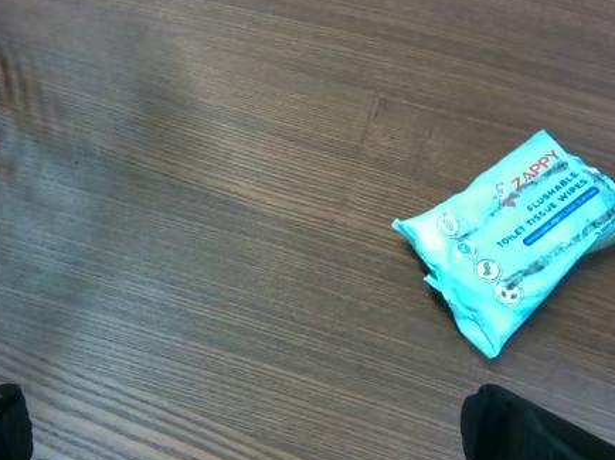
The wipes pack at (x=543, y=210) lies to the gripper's right.
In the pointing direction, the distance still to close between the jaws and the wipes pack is 156 millimeters.
